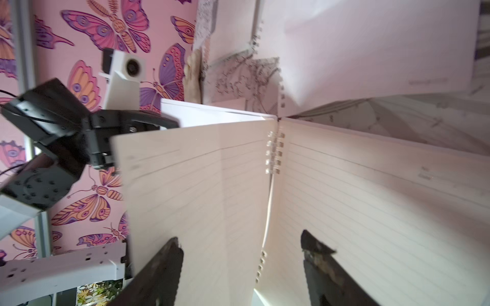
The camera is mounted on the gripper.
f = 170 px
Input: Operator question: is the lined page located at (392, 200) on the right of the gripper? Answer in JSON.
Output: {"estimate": true}
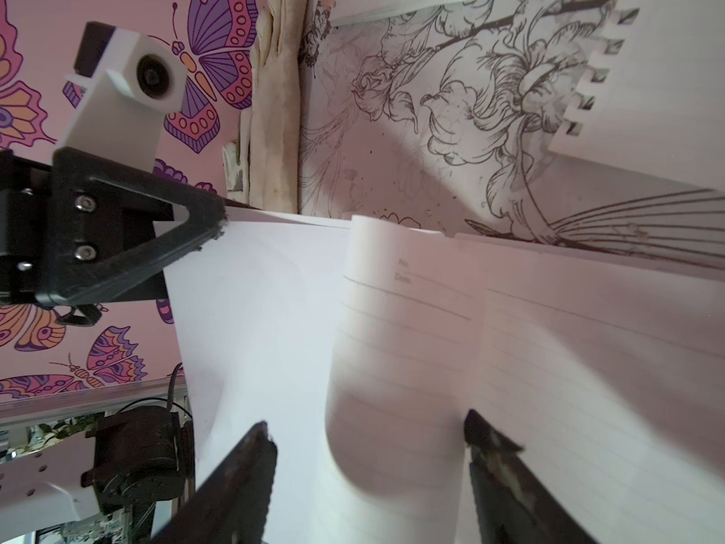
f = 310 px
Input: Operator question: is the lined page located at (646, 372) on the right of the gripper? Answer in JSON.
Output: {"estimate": true}
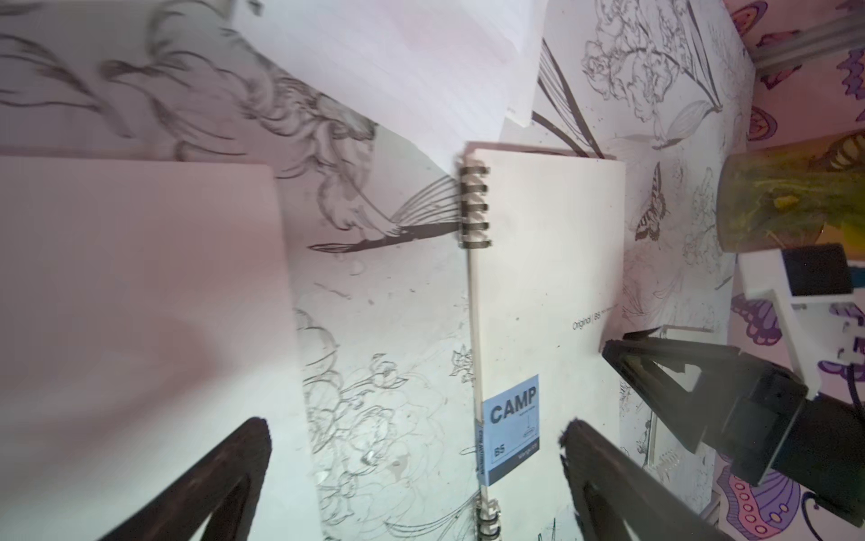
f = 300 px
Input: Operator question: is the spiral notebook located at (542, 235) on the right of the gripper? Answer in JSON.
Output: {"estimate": true}
